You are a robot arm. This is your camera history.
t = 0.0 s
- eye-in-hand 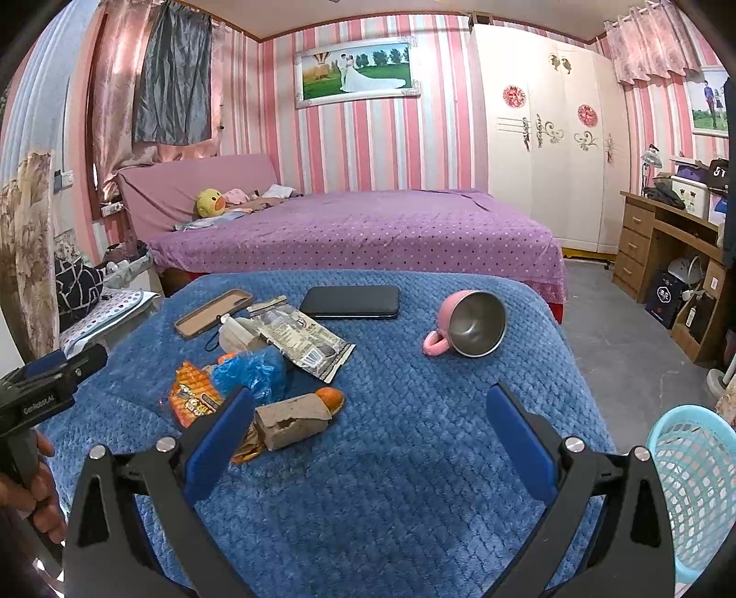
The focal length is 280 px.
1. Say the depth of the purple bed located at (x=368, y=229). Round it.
Approximately 108 cm.
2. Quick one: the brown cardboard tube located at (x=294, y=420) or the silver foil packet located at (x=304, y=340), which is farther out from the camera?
the silver foil packet
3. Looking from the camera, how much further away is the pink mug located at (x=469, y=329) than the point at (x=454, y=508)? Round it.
About 18 cm.
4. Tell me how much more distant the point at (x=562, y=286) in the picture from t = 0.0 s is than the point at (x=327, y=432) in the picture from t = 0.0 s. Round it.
My estimate is 68 cm.
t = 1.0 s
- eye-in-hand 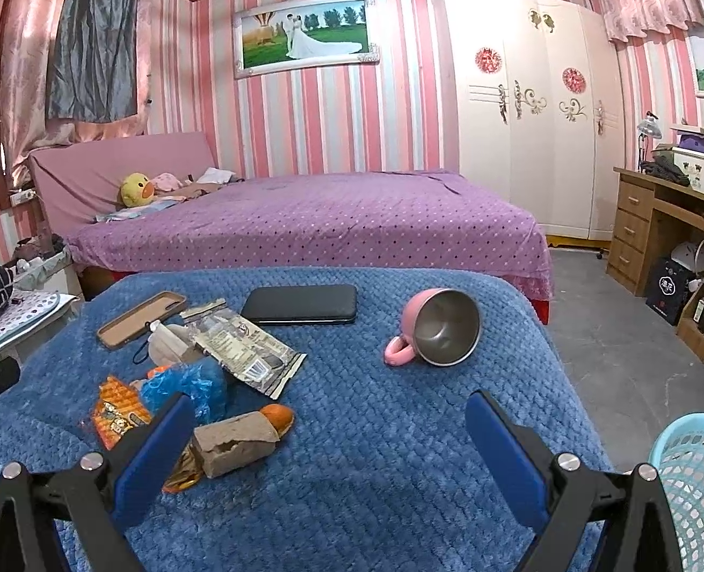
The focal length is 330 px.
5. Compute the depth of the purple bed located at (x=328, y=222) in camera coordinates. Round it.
It's roughly 107 cm from the lens.
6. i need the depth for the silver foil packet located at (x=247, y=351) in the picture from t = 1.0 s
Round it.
Around 31 cm.
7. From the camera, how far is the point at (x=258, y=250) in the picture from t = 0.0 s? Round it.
That's 114 cm.
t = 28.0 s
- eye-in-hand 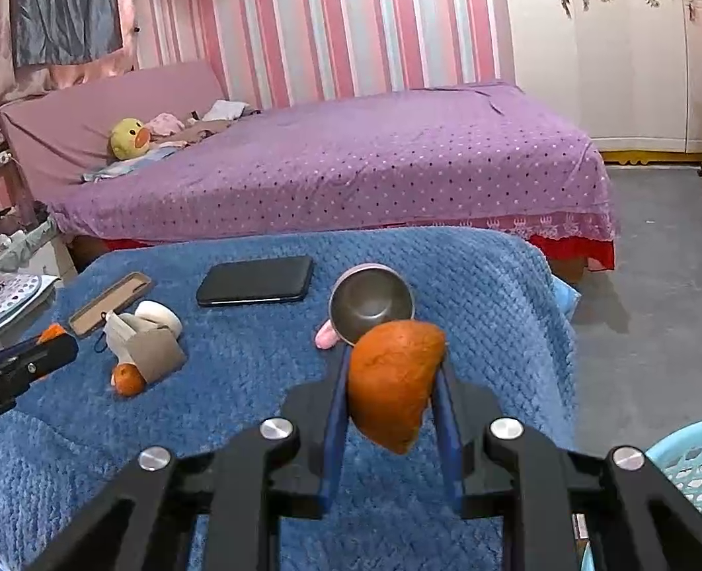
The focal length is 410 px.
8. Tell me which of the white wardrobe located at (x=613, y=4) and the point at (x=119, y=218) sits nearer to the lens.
That would be the point at (x=119, y=218).
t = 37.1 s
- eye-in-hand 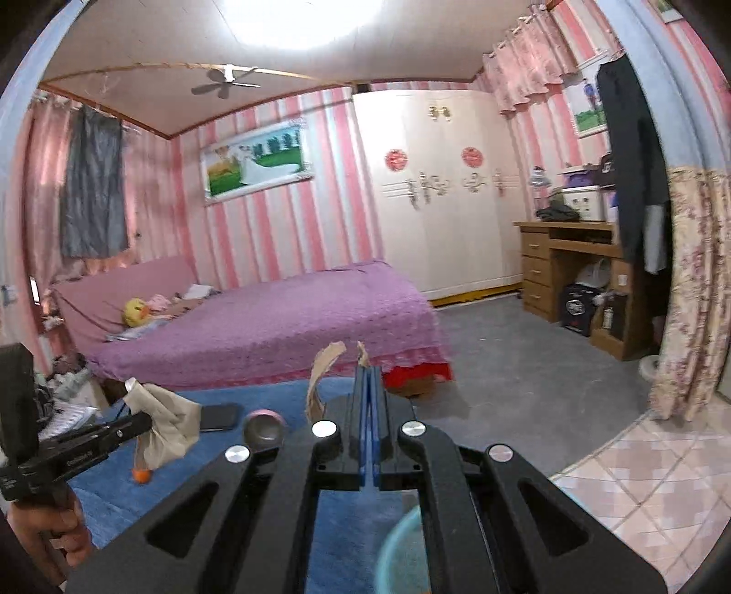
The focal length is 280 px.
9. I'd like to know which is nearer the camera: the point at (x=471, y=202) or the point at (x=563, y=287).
The point at (x=563, y=287), it seems.
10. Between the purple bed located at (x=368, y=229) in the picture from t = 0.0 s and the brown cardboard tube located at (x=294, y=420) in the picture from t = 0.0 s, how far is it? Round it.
My estimate is 95 cm.
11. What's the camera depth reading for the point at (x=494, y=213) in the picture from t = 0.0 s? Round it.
Maybe 123 cm.
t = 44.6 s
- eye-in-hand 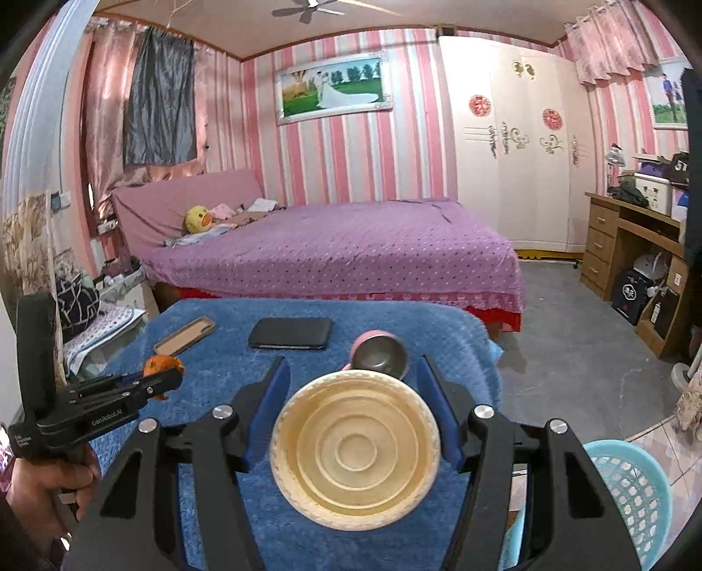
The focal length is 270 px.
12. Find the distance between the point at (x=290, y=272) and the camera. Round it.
Roughly 115 cm.
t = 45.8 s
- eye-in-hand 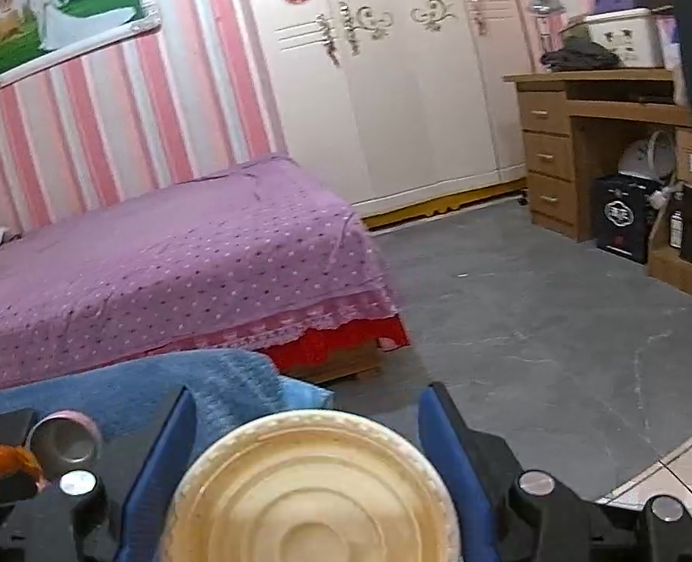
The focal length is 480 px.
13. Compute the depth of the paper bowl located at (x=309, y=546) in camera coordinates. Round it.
Roughly 8 cm.
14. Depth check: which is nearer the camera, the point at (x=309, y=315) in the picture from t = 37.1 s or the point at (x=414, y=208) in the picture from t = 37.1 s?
That would be the point at (x=309, y=315) in the picture from t = 37.1 s.
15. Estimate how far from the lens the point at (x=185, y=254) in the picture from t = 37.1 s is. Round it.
Estimated at 287 cm.
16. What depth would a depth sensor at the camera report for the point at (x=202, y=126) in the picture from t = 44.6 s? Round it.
Maybe 184 cm.
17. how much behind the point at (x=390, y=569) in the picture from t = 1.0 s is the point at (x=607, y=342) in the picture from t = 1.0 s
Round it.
About 98 cm.
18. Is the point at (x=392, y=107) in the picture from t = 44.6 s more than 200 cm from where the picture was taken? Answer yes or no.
yes
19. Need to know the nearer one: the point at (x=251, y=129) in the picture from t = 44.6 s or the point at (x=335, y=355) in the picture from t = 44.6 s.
The point at (x=335, y=355) in the picture from t = 44.6 s is nearer.
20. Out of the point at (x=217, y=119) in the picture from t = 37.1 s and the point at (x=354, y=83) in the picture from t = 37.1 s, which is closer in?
Going with the point at (x=354, y=83) in the picture from t = 37.1 s.
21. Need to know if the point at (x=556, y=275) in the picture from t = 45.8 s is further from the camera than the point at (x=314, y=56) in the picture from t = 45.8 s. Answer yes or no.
no
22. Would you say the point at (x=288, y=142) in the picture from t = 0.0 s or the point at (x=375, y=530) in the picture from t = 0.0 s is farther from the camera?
The farther one is the point at (x=288, y=142) in the picture from t = 0.0 s.
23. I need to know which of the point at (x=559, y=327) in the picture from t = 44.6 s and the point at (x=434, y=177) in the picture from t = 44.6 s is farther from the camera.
The point at (x=434, y=177) in the picture from t = 44.6 s is more distant.
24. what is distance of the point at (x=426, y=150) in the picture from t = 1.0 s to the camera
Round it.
272 cm from the camera.
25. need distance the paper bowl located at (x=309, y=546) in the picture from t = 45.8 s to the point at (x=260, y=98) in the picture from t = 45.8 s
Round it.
It comes to 304 cm.
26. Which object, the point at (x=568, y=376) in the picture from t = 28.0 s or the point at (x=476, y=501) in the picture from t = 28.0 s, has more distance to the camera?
I'd go with the point at (x=568, y=376) in the picture from t = 28.0 s.
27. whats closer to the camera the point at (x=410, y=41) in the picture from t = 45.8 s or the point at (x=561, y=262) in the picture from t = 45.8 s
It's the point at (x=561, y=262) in the picture from t = 45.8 s.
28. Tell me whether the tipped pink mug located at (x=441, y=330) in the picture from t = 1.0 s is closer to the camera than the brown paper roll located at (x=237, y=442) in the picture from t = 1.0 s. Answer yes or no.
no
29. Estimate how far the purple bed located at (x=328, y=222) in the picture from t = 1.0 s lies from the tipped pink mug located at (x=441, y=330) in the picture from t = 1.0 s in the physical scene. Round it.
roughly 79 cm
